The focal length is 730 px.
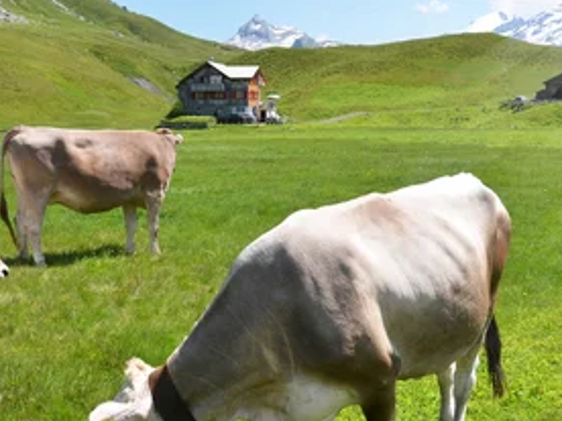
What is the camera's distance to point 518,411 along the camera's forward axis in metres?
8.75

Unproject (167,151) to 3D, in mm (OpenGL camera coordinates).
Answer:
(-2791, 1456, -18127)

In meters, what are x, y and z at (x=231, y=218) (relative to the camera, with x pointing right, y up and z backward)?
(-1.49, -0.25, -21.94)

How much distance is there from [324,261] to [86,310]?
7.75m

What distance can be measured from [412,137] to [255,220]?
39.1 metres

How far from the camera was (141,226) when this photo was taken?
21437 mm

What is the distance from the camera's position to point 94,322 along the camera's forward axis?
39.7ft

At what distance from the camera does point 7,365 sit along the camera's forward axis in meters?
9.92

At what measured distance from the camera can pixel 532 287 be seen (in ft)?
46.7

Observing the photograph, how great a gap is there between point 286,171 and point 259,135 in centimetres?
3457

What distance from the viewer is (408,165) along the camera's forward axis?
118 ft

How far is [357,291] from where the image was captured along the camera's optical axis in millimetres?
6019

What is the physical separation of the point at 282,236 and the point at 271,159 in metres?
35.3

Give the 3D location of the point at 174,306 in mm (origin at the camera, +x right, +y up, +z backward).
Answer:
(-1904, -1715, -13019)

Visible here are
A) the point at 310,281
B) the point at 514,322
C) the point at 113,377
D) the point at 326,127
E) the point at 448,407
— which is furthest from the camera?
the point at 326,127

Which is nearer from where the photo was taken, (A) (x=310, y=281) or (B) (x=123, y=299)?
(A) (x=310, y=281)

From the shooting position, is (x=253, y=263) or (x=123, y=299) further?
(x=123, y=299)

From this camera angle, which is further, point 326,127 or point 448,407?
point 326,127

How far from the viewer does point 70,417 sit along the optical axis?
341 inches

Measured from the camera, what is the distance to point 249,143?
186 ft

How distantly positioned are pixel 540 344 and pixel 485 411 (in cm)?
281

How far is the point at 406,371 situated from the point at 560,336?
586 centimetres

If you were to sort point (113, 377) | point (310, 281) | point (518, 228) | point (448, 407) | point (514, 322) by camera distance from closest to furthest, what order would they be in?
point (310, 281), point (448, 407), point (113, 377), point (514, 322), point (518, 228)
